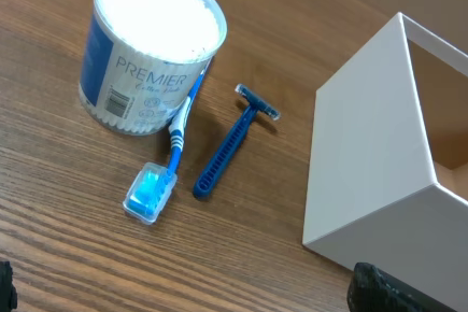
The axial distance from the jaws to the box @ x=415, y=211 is 8.6 cm.
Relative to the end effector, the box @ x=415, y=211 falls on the right.
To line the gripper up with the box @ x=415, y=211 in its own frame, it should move 12.7 cm right and 3.8 cm down.
